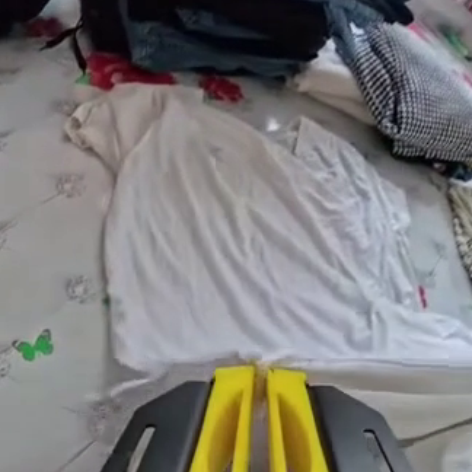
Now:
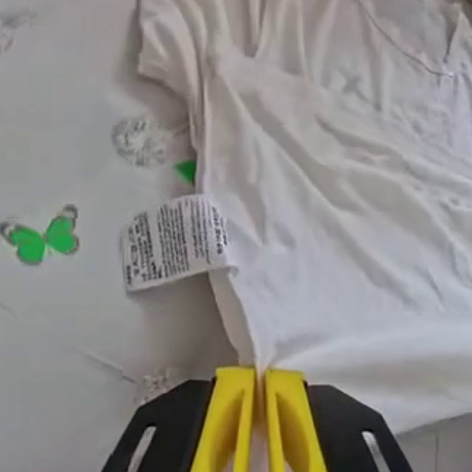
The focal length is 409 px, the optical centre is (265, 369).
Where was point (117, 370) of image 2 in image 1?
[78, 411]
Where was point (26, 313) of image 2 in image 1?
[29, 385]
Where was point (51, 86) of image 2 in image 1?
[29, 266]
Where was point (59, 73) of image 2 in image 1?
[32, 258]
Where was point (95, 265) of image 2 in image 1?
[65, 362]
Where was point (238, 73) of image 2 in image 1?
[133, 237]
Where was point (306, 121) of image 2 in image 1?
[181, 255]
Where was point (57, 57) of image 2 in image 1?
[29, 248]
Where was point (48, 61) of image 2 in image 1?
[25, 251]
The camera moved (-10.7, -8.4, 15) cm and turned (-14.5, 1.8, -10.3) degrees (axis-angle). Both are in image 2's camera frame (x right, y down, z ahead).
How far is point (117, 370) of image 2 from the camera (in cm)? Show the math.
Match in image 1: (78, 411)
Lens distortion: too large to triangulate
Depth ≈ 19.7 cm
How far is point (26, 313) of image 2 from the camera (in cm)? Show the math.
Match in image 1: (29, 385)
Lens distortion: too large to triangulate
Depth ≈ 17.3 cm
